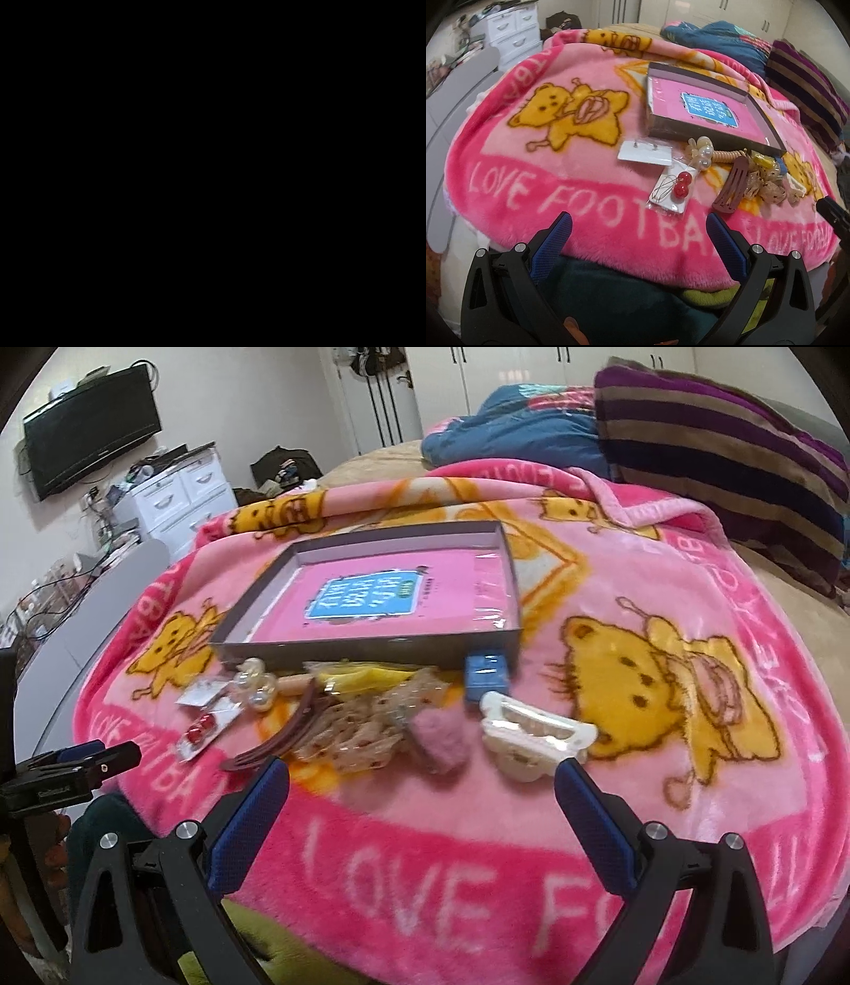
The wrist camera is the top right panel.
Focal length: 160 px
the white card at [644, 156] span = 6.6 cm
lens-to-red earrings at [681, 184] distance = 17.3 cm
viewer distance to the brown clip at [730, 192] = 19.1 cm
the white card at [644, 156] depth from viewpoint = 19.7 cm
